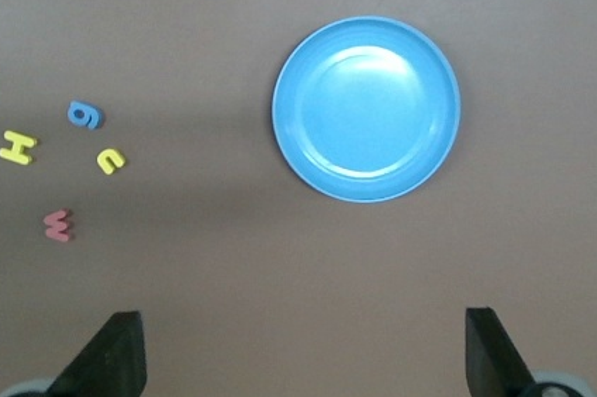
**Question:** Quick one: is the blue plate near 365,95 under 10 cm wide?
**Answer:** no

